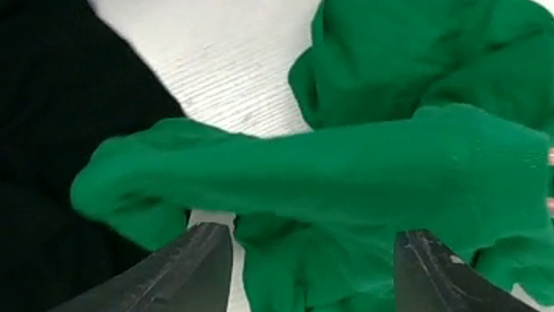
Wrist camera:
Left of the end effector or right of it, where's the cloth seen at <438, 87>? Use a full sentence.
The cloth seen at <438, 87> is positioned to the gripper's right.
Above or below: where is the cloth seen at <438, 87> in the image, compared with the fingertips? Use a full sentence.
The cloth seen at <438, 87> appears above the fingertips in the image.
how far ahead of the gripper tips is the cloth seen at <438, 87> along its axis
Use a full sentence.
Looking down the gripper's axis, the fingertips are behind the cloth seen at <438, 87> by 7.9 in.
